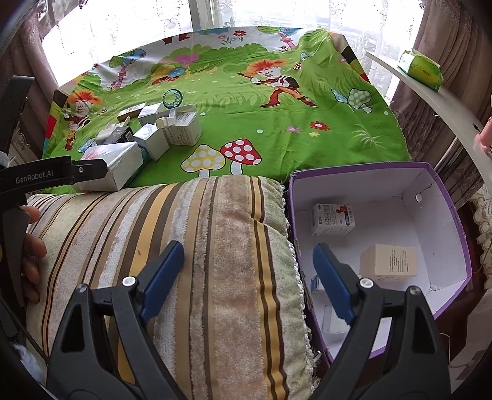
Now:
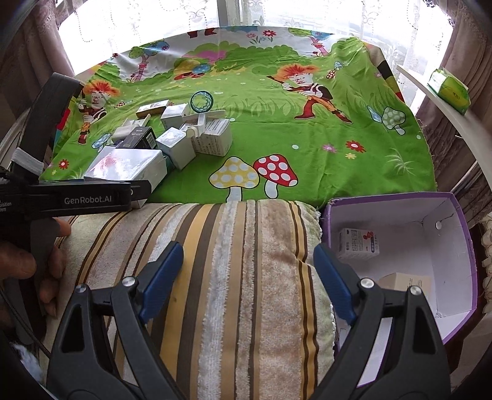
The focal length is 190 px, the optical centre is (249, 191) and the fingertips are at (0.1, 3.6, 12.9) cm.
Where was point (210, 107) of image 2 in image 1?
[180, 102]
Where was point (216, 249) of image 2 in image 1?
[176, 211]
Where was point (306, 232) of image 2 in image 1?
[264, 198]
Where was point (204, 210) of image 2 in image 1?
[170, 185]
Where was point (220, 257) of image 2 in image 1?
[178, 217]
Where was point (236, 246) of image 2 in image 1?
[193, 208]
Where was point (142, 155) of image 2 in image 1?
[119, 147]
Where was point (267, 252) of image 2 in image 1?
[222, 211]
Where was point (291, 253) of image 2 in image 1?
[246, 212]
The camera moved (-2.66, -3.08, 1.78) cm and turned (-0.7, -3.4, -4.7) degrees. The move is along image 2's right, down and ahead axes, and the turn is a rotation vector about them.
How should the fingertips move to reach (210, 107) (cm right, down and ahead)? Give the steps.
In image 1: (180, 102)
Lens distortion: too large to triangulate
Depth ≈ 25.4 cm
Right of the camera ≈ -5.6 cm
Down from the camera ≈ -12.3 cm
Offset = (right, down, depth) − fingertips = (-5.6, -12.3, 25.4) − (0.1, 3.6, 12.9) = (-5.7, -15.9, 12.5) cm
Would closing now pinch that exact spot? no
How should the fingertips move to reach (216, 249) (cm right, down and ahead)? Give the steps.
In image 1: (176, 211)
Lens distortion: small
Corrected for the turn = (176, 211) rotated by (0.7, 3.4, 4.7) degrees = (187, 203)
Disparity in y = 203 − 249 = -46 px
Pixels from centre = 203 − 191 = 12 px
Depth = (focal length × move down − pixels from centre × move ahead) ÷ disparity = (190 × (-3.08) − 12 × 1.78) ÷ (-46) = (-585.2 − 21.36) ÷ (-46) = -606.56 ÷ (-46) = 13.2 cm
Right of the camera ≈ -2.4 cm
Down from the camera ≈ 4.2 cm
Offset = (right, down, depth) − fingertips = (-2.4, 4.2, 13.2) − (0.1, 3.6, 12.9) = (-2.5, 0.6, 0.3) cm
Would closing now pinch that exact spot? maybe
